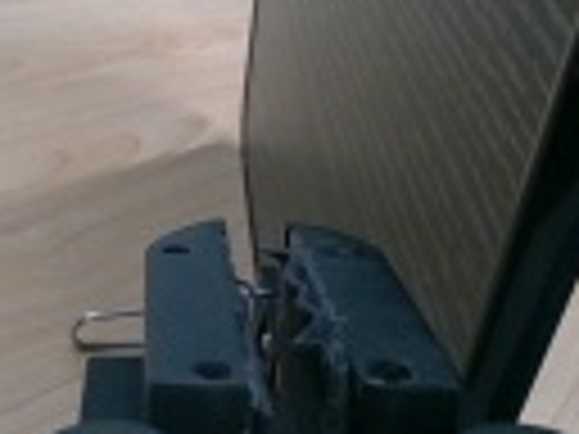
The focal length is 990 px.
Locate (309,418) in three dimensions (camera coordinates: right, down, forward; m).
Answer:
(0.002, 0.019, 0.093)

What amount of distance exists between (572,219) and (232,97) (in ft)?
1.176

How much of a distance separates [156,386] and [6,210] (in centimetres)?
29.8

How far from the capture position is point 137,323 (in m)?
0.342

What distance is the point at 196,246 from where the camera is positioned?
0.353 ft

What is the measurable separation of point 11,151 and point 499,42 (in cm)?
25.9

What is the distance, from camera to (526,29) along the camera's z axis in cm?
16.7

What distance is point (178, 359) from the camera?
0.083 meters

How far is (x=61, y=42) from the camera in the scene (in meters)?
0.475

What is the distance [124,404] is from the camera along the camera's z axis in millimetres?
90

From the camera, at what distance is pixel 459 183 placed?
191 millimetres

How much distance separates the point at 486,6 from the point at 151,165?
26.1 centimetres

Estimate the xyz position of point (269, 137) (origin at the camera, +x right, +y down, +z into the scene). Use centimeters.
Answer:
(-0.9, -2.9, 37.4)

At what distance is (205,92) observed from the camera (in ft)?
1.636
